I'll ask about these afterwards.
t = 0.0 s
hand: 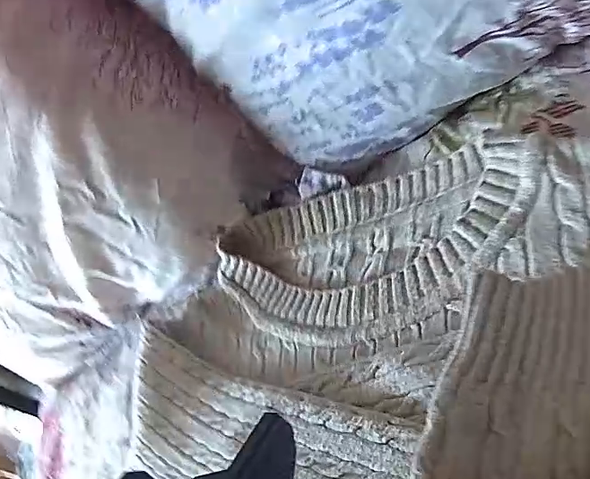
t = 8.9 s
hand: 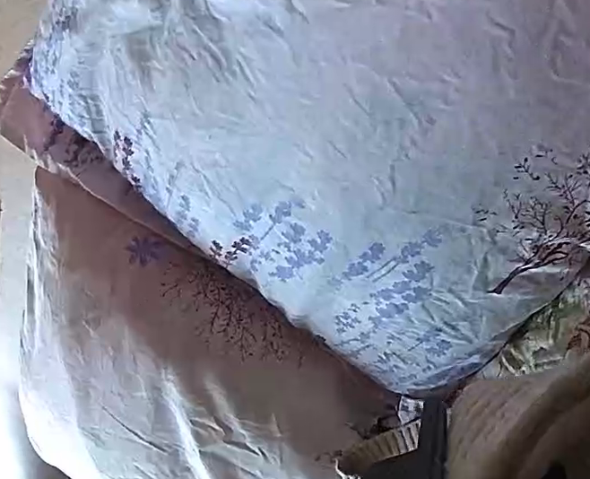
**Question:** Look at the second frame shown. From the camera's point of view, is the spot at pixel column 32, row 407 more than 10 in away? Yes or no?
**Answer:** Yes

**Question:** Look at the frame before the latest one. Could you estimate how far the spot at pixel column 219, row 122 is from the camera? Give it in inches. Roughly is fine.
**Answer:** ~13 in

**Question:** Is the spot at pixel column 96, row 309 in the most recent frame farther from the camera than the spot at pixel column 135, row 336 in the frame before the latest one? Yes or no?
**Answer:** No

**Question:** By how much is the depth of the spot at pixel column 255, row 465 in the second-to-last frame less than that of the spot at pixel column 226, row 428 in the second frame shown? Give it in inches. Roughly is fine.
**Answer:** 11 in

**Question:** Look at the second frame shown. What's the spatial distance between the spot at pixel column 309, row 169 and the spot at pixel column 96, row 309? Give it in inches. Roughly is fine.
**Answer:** ~9 in

